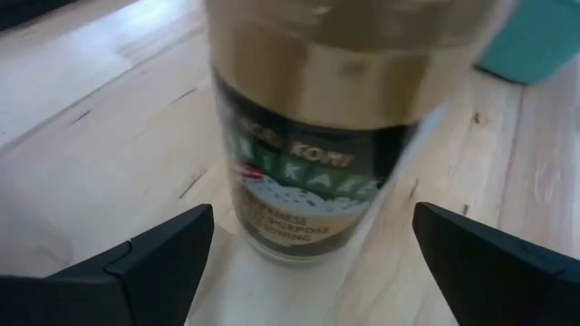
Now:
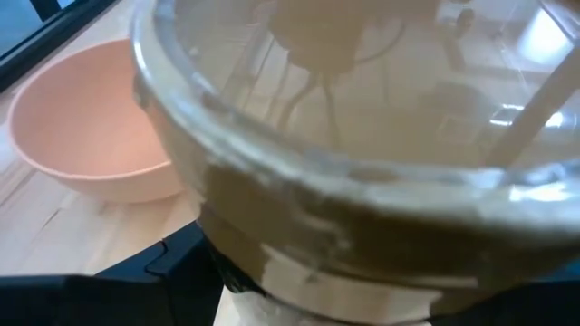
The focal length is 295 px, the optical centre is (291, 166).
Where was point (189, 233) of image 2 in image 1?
on the gripper
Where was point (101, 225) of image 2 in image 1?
hidden
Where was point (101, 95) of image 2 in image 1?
out of view
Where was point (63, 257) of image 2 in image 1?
[188, 142]
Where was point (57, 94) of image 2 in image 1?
out of view
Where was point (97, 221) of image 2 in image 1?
hidden
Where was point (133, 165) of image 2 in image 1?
hidden
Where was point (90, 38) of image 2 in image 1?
out of view
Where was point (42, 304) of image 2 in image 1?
on the gripper
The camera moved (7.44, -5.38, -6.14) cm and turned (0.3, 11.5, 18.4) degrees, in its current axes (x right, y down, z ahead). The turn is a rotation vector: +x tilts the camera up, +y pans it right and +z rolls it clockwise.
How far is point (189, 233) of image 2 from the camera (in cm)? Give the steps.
Same point in image 1: it moves with the camera, so can't triangulate
Depth ≈ 7.9 cm
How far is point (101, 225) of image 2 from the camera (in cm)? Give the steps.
Same point in image 1: hidden, so can't triangulate
Depth ≈ 22.2 cm
